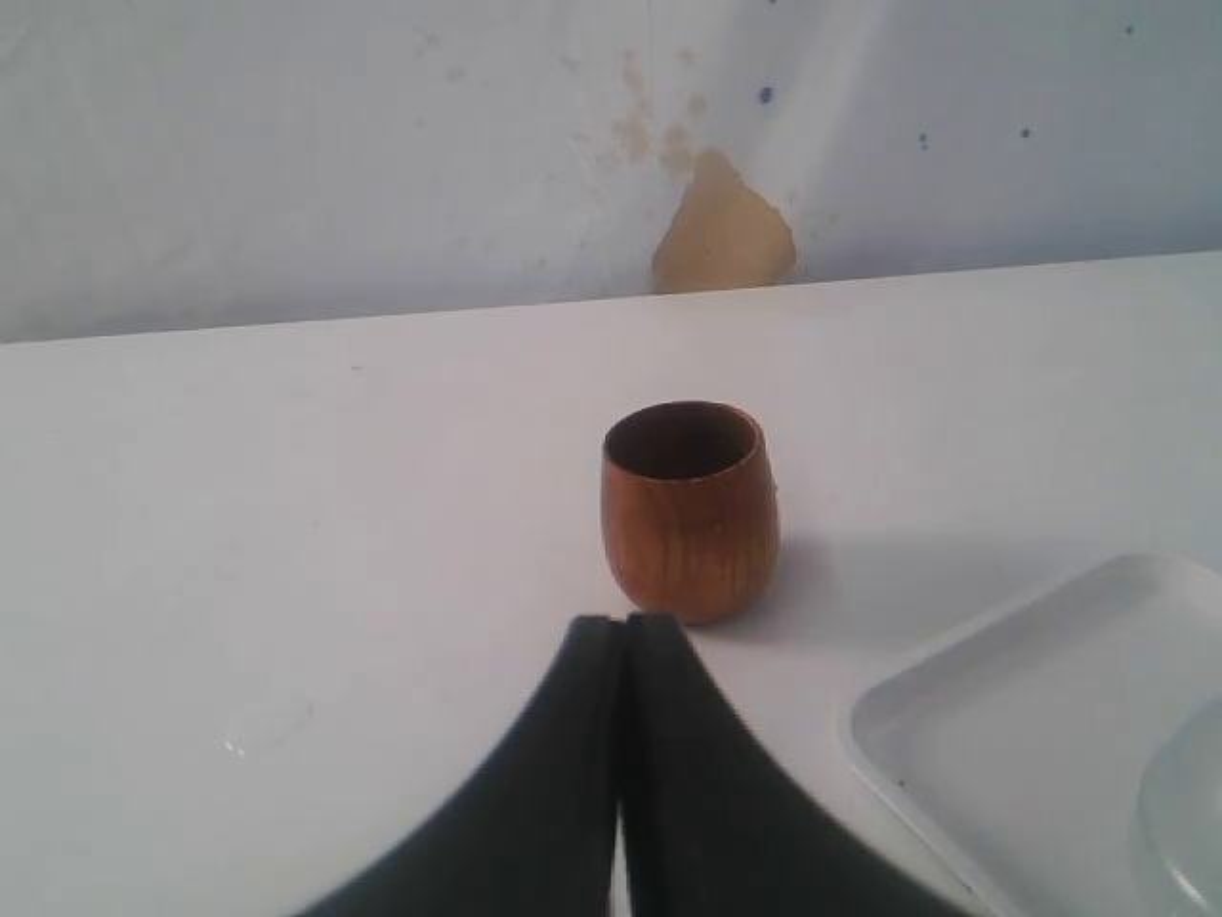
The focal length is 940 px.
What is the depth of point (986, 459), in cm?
49.4
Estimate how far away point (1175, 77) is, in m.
0.682
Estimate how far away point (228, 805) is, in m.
0.350
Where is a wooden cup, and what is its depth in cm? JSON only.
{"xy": [690, 505], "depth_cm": 36.0}
